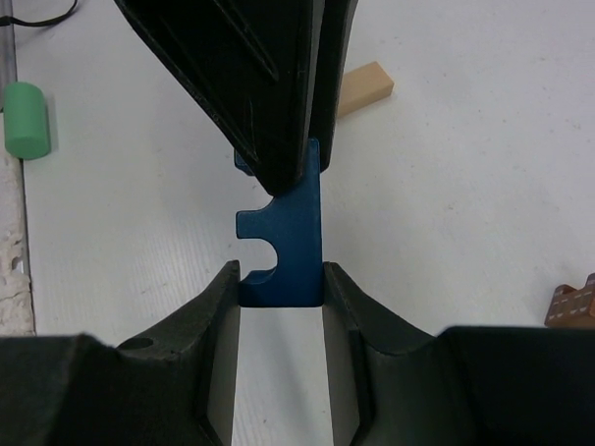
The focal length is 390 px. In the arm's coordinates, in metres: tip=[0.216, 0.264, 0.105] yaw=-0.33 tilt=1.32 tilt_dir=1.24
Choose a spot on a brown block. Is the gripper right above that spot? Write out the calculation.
Brown block: at (366, 84)
Where the gripper would land: (285, 262)
Error right in the picture ≈ 0.065 m
Error up in the picture ≈ 0.193 m
Picture right, in the arm's axes = (cos(yaw), sin(yaw)) = (cos(-0.33), sin(-0.33)) = (0.946, -0.324)
Picture up, in the arm's axes = (-sin(yaw), cos(yaw)) = (0.324, 0.946)
Move = error right · picture right + error up · picture up = 0.065 · (0.946, -0.324) + 0.193 · (0.324, 0.946) = (0.124, 0.162) m
New position = tip + move = (0.216, 0.264) + (0.124, 0.162) = (0.340, 0.426) m
Length of the move = √(0.124² + 0.162²) = 0.204 m
Lined up (within 0.02 m)? 0.204 ≥ 0.02, so no
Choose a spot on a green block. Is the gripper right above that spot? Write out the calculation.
Green block: at (27, 129)
Where the gripper would land: (285, 262)
Error right in the picture ≈ -0.208 m
Error up in the picture ≈ 0.143 m
Picture right, in the arm's axes = (cos(yaw), sin(yaw)) = (cos(-0.33), sin(-0.33)) = (0.946, -0.324)
Picture up, in the arm's axes = (-sin(yaw), cos(yaw)) = (0.324, 0.946)
Move = error right · picture right + error up · picture up = -0.208 · (0.946, -0.324) + 0.143 · (0.324, 0.946) = (-0.150, 0.203) m
New position = tip + move = (0.216, 0.264) + (-0.150, 0.203) = (0.066, 0.467) m
Length of the move = √((-0.150)² + 0.203²) = 0.252 m
Lined up (within 0.02 m)? 0.252 ≥ 0.02, so no
